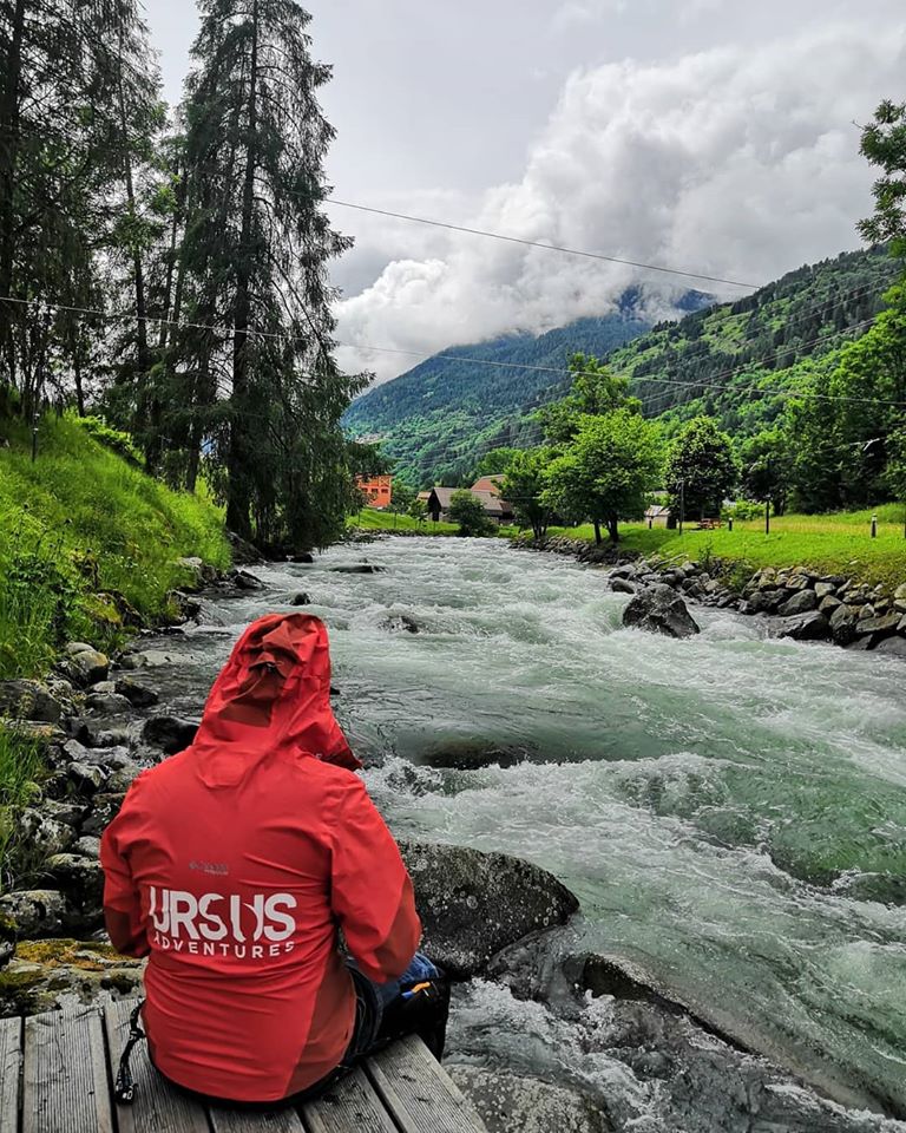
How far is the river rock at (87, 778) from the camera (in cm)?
579.3
